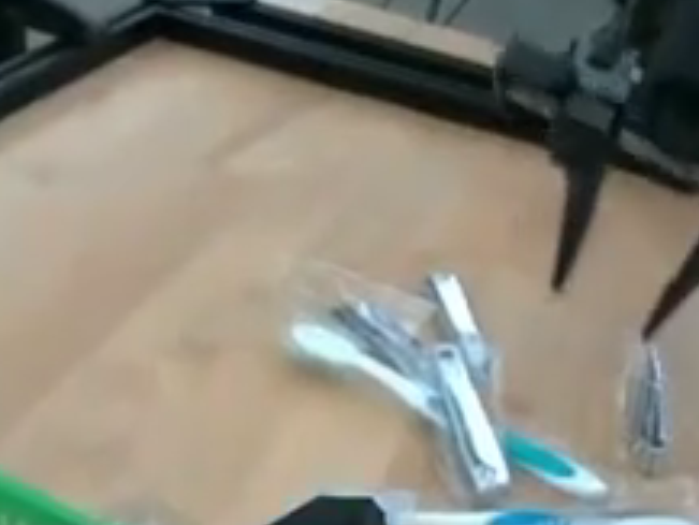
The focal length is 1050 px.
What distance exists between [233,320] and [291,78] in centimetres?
29.1

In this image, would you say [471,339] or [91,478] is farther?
[471,339]

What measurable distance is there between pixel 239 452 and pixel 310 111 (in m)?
0.339

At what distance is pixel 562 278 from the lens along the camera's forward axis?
18.32 inches

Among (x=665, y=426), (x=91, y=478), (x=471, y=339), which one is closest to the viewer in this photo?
(x=91, y=478)

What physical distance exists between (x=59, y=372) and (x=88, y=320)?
39 mm

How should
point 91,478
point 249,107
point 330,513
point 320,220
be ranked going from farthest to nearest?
point 249,107 → point 320,220 → point 91,478 → point 330,513

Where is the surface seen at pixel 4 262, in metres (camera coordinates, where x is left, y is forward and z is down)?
(0.155, 0.531, 0.001)

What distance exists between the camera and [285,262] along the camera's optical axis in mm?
557

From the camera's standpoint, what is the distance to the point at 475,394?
0.463 metres

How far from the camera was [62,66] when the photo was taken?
27.77 inches

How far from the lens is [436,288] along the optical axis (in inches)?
21.13

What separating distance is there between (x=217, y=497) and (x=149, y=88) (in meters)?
0.373

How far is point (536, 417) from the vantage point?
1.533 feet

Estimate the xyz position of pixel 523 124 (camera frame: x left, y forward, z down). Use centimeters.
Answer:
(-12.0, 71.6, -9.5)

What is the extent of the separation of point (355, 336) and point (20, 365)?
0.467 ft

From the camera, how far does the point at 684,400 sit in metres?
0.486

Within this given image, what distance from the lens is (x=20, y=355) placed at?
474 millimetres

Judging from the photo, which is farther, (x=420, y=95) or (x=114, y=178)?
(x=420, y=95)

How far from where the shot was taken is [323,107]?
0.728 meters

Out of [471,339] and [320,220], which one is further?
[320,220]

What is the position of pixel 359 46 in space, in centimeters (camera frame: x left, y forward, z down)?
(-1.1, 79.2, -15.7)

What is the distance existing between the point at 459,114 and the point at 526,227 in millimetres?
142
